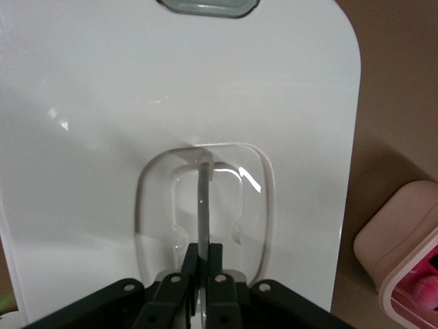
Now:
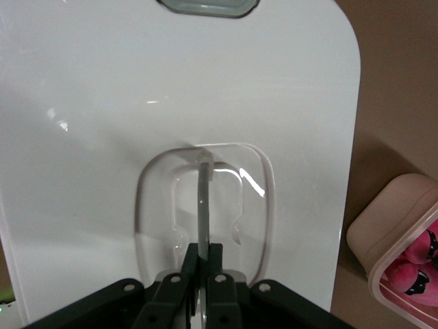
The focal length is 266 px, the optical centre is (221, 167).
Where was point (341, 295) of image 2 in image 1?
[348, 308]
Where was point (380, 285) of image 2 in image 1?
[392, 299]
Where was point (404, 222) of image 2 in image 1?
[416, 232]
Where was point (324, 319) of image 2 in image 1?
on the gripper
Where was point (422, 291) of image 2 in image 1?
out of view
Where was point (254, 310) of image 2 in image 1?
on the gripper
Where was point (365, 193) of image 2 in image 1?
[372, 201]
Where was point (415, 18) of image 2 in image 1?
[424, 18]
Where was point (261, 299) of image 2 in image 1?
on the gripper
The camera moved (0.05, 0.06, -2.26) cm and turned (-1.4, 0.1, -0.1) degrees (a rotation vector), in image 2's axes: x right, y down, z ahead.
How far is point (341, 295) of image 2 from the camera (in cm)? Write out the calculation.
In image 1: (348, 308)
Lens distortion: small
With the camera's turn undone = (348, 308) rotated by (1.4, -0.1, 0.1) degrees = (346, 300)
Shift in x = 346 − 341 = 5 px, too small to triangulate
Depth ≈ 60.2 cm
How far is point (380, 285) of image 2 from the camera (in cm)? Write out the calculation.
In image 1: (392, 299)
Lens distortion: small
With the camera's turn undone = (392, 299) rotated by (1.4, -0.1, 0.1) degrees = (389, 291)
Shift in x = 389 − 380 = 9 px, too small to triangulate
Depth ≈ 42.3 cm
